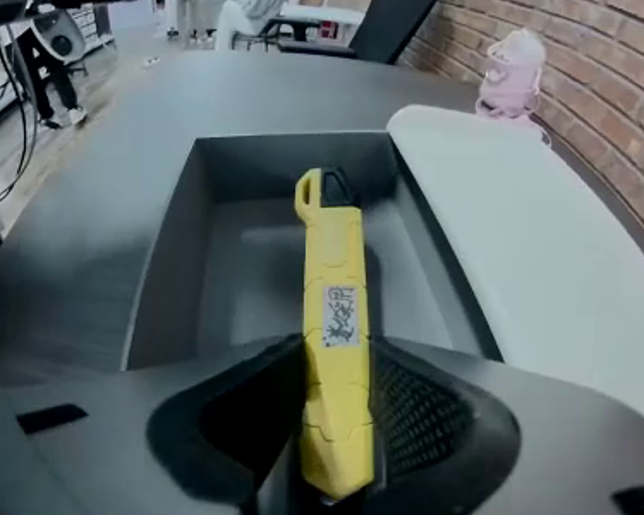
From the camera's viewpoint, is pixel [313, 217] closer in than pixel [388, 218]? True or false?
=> True.
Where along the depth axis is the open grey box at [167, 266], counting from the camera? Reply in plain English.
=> I'd say 109 millimetres.
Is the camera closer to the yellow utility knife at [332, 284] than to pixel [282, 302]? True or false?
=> True.
